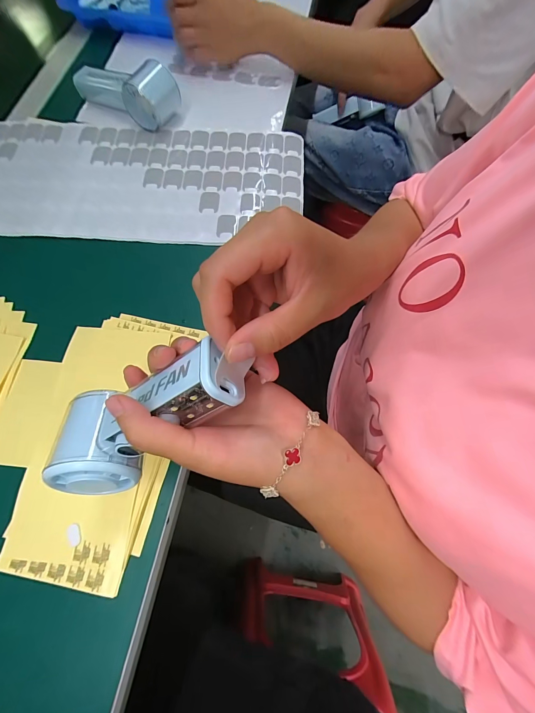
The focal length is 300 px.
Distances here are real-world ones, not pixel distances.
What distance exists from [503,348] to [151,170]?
0.447 m

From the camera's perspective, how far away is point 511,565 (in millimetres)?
147

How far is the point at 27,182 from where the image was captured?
0.394 m

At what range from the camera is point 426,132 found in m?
0.568

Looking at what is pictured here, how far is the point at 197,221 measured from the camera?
373mm

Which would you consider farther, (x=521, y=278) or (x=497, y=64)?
(x=497, y=64)

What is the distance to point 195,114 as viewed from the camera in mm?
525

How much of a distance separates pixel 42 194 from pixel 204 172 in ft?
0.700

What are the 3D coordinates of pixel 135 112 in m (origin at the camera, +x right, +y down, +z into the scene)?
(-0.182, -0.336, 0.407)

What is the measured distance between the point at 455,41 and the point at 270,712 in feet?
2.726

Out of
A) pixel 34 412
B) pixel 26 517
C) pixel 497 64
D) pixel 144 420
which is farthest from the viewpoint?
pixel 497 64

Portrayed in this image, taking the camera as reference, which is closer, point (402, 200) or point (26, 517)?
point (26, 517)

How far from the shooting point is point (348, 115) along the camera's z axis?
2.123ft

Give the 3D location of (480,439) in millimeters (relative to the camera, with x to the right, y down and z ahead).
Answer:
(123, 48, 170)

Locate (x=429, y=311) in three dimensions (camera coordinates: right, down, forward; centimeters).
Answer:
(11.3, -3.1, 20.7)

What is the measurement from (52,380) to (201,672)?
418mm

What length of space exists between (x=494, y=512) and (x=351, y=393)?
0.204 metres

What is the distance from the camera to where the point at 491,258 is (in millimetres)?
180

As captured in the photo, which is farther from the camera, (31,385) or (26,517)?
(31,385)

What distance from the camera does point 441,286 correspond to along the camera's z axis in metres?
0.200

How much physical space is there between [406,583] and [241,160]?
484 millimetres

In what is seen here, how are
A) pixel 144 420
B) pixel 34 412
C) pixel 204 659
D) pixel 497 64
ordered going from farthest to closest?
1. pixel 204 659
2. pixel 497 64
3. pixel 34 412
4. pixel 144 420

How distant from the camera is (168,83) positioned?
0.399m
